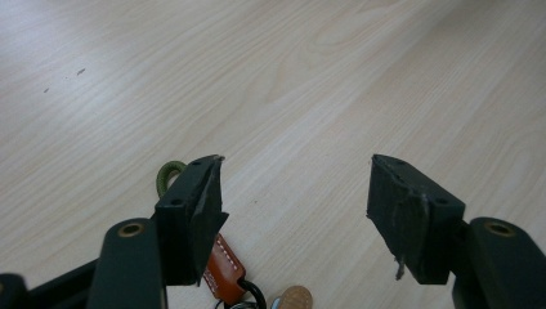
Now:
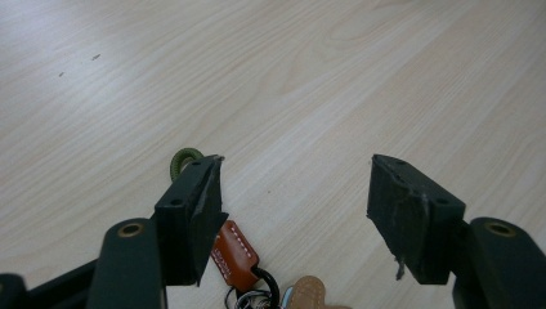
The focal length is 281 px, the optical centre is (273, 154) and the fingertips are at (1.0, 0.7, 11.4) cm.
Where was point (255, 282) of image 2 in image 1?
[242, 294]
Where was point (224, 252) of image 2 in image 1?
[211, 265]
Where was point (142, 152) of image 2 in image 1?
[128, 166]
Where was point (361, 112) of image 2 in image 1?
[346, 118]
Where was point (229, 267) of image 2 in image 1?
[216, 280]
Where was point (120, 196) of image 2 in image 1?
[108, 211]
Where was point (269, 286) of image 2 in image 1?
[256, 299]
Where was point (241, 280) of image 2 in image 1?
[228, 292]
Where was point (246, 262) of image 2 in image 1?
[232, 274]
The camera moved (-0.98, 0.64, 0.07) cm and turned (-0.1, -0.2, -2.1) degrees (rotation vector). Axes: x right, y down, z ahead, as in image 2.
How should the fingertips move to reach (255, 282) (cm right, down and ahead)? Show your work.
Same point in image 1: (242, 294)
Lens distortion: small
Corrected for the turn = (242, 294) rotated by (0.1, 0.2, 2.1) degrees = (238, 292)
Shift in x = 238 - 255 = -17 px
Pixels from centre = 238 - 273 = -35 px
Depth = (focal length * move right - pixels from centre * move ahead) / shift = (281 * (-0.98) - (-35) * 0.07) / (-17) = (-275.38 - (-2.45)) / (-17) = -272.93 / (-17) = 16.1 cm
Right of the camera = (x - centre x) * depth / focal length = (255 - 273) * 16.1 / 281 = -1.0 cm
Down from the camera = (y - centre y) * depth / focal length = (282 - 154) * 16.1 / 281 = 7.3 cm
From the fingertips = (right, down, depth) - fingertips = (-1.0, 7.3, 16.1) - (1.0, 0.7, 11.4) = (-2.0, 6.6, 4.7) cm
If I closed now, would that point be between the fingertips? no
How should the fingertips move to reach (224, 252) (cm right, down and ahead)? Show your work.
Same point in image 1: (211, 265)
Lens distortion: small
Corrected for the turn = (211, 265) rotated by (0.1, 0.2, 2.1) degrees = (208, 262)
Shift in x = 208 - 224 = -16 px
Pixels from centre = 208 - 273 = -65 px
Depth = (focal length * move right - pixels from centre * move ahead) / shift = (281 * (-0.98) - (-65) * 0.07) / (-16) = (-275.38 - (-4.55)) / (-16) = -270.83 / (-16) = 16.9 cm
Right of the camera = (x - centre x) * depth / focal length = (224 - 273) * 16.9 / 281 = -2.9 cm
Down from the camera = (y - centre y) * depth / focal length = (252 - 154) * 16.9 / 281 = 5.9 cm
From the fingertips = (right, down, depth) - fingertips = (-2.9, 5.9, 16.9) - (1.0, 0.7, 11.4) = (-3.9, 5.2, 5.5) cm
If I closed now, would that point be between the fingertips? no
